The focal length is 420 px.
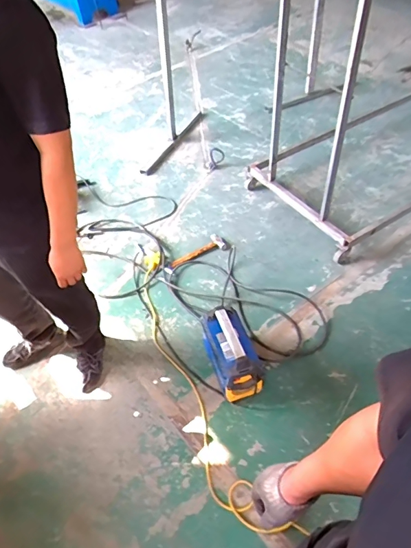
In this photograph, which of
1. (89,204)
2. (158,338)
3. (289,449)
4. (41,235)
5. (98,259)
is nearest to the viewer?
(41,235)

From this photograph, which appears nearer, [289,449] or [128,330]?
[289,449]

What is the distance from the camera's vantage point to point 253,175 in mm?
2697

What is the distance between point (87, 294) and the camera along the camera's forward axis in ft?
5.16

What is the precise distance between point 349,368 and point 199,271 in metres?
0.86

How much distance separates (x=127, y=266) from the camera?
87.36 inches

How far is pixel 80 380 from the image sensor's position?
1.73m

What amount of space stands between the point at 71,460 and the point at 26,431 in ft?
0.78

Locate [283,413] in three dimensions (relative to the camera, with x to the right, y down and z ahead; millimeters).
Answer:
(301, 540, 1628)

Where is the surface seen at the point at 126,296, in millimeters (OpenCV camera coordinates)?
(-399, 112, 2116)

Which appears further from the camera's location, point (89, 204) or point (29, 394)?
point (89, 204)

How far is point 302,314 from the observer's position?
6.701 ft

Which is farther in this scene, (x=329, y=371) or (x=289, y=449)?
(x=329, y=371)

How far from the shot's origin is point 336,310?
6.360 ft

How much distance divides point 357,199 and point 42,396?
84.41 inches

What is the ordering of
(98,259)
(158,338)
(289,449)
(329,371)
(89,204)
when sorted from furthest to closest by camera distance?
(89,204) > (98,259) > (158,338) > (329,371) > (289,449)

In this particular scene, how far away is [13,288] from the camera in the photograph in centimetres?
137.8

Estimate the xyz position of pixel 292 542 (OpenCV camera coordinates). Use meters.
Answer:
(0.274, 0.845, 1.327)

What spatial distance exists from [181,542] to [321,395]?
727 mm

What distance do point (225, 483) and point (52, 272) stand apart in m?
0.94

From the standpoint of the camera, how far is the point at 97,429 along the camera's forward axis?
63.36 inches

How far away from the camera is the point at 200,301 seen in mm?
2045

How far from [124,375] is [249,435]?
57.0 centimetres
